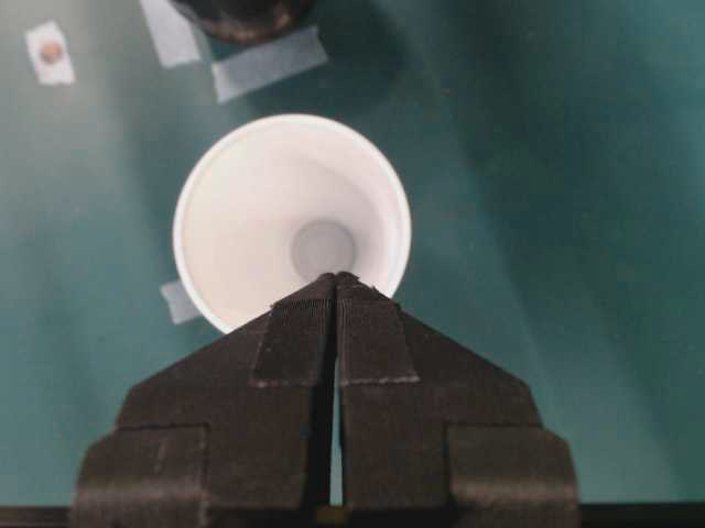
Work out how far the cup at (292, 220) is from the surface at (615, 340). [centimetres] Round it. Return JSON.
=> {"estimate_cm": 14}
How far is the surface at (615, 340) from me, looking through this camera (centimetres)? Round it. Return JSON.
=> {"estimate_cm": 29}
depth from camera for the cup at (292, 220)
[centimetres] Round it. Return JSON.
=> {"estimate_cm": 30}
From the camera's point of view, is the surface at (581, 228) more than 50 cm away? Return JSON.
=> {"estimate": false}
What distance is the surface at (487, 121) from the camera at (centimetres)? Round it. Return JSON.
=> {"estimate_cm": 31}
